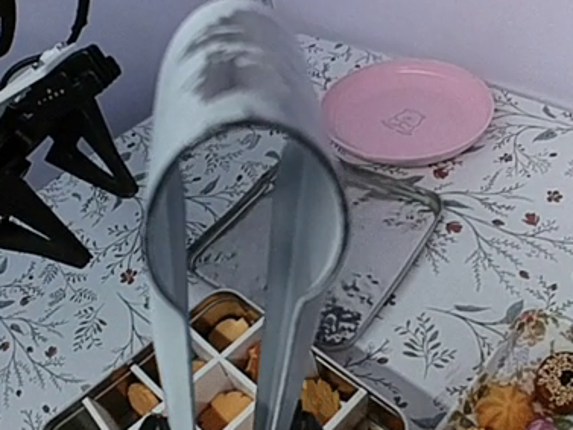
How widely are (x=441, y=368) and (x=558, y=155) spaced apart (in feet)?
0.891

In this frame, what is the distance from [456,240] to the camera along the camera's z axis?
1.447 ft

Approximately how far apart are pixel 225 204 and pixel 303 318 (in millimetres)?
467

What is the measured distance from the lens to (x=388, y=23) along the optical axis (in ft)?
2.215

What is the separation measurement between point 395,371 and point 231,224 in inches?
8.70

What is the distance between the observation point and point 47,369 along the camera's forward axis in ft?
1.345

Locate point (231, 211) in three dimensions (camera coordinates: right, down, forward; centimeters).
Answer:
(-5.4, -0.3, 50.9)

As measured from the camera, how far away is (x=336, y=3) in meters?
0.718

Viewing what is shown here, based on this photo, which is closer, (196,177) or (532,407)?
(532,407)

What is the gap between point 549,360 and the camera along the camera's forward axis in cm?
32.3

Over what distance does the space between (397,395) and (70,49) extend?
0.309m

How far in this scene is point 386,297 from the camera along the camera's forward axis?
409mm

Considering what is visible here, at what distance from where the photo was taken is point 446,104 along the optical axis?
1.879 ft

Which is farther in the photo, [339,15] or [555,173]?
[339,15]

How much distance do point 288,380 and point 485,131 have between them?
524 mm

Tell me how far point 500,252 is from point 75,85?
1.163 feet

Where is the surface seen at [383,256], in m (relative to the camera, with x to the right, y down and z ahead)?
(0.084, 0.036, 0.442)

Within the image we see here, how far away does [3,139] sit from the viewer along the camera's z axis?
277 millimetres

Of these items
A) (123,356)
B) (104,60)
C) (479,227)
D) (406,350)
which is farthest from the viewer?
(479,227)

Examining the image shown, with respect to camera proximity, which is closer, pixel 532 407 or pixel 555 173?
pixel 532 407

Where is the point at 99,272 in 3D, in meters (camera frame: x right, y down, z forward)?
(-0.183, 0.059, 0.488)

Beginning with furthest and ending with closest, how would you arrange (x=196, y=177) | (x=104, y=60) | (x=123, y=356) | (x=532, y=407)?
(x=196, y=177), (x=123, y=356), (x=532, y=407), (x=104, y=60)

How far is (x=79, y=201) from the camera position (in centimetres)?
58.1
